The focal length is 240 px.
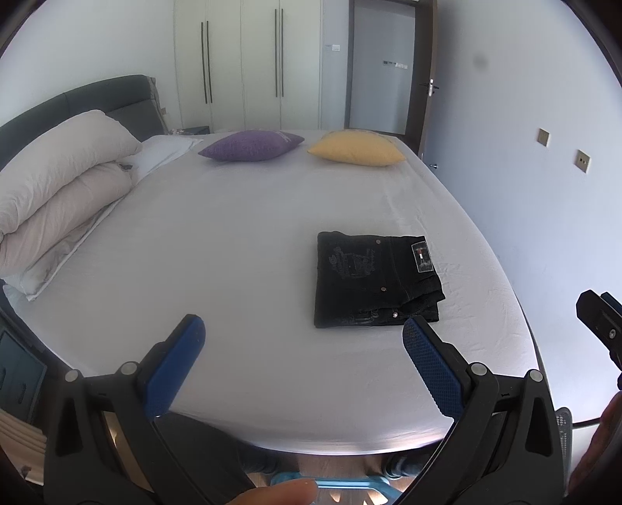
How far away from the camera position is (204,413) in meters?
0.311

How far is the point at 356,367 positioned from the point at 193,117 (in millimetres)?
2802

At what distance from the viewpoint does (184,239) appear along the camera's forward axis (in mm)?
631

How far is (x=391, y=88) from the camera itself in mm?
3174

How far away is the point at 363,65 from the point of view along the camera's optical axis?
2.943 meters

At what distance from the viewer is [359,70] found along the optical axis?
9.874 feet

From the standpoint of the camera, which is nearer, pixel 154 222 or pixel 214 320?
pixel 214 320

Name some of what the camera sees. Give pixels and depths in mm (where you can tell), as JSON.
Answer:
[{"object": "yellow cushion", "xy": [355, 149], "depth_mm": 950}, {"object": "folded beige duvet", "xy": [58, 187]}, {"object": "purple cushion", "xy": [251, 145], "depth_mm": 972}, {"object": "white bed sheet", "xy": [233, 241], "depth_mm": 626}]

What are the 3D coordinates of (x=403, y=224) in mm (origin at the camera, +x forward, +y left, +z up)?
(690, -300, 87)

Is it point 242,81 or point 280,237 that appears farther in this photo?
point 242,81

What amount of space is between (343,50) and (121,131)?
2.651 meters

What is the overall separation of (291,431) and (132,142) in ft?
4.054

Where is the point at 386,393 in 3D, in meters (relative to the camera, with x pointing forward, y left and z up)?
(0.343, -0.138, -0.242)

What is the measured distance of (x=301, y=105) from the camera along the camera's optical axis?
2.137m

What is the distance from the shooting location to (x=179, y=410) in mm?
307

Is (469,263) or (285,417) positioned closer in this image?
(285,417)

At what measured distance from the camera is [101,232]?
663 mm

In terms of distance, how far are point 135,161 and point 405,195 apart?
1.360m
